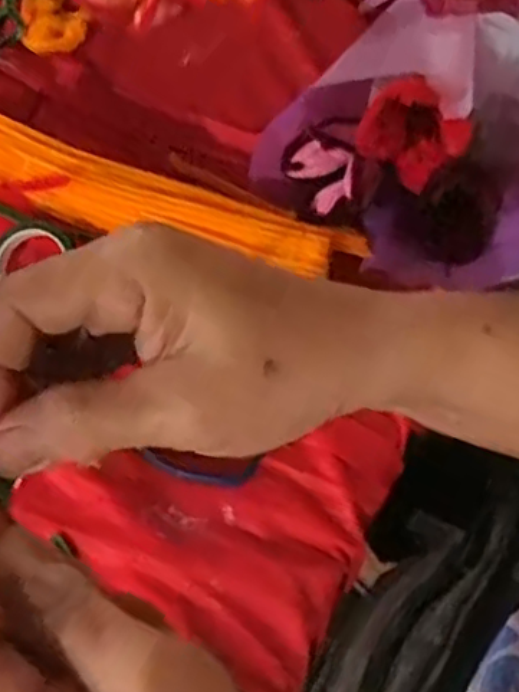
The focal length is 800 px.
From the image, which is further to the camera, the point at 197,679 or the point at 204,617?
the point at 204,617

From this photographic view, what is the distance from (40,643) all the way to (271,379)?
90 millimetres

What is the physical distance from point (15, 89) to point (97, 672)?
18.40 inches

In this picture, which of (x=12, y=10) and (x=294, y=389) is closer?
(x=294, y=389)

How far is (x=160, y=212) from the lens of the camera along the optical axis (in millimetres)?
488

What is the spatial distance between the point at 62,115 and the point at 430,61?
254mm

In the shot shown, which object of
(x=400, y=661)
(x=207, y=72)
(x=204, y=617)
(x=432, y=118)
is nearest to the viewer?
(x=400, y=661)

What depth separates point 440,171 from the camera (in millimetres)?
492

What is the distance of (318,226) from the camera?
504 mm

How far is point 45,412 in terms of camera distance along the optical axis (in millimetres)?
215

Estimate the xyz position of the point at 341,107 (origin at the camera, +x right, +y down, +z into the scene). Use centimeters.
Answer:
(5.1, -14.9, 50.5)

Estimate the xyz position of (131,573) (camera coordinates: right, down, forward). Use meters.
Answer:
(-0.067, 0.119, 0.415)

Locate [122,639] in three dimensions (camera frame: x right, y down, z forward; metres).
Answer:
(-0.035, 0.075, 0.202)

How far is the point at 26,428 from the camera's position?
215 mm

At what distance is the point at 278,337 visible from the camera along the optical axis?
0.720ft

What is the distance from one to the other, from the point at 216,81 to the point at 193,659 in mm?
462

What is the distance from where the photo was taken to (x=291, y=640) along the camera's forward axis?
0.420 m

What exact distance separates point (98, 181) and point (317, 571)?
262 millimetres

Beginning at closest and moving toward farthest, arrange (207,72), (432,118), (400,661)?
(400,661) → (432,118) → (207,72)

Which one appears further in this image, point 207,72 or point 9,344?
point 207,72

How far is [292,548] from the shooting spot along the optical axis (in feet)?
1.431

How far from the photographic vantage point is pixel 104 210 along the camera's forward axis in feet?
1.603

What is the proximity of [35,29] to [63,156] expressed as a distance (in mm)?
161
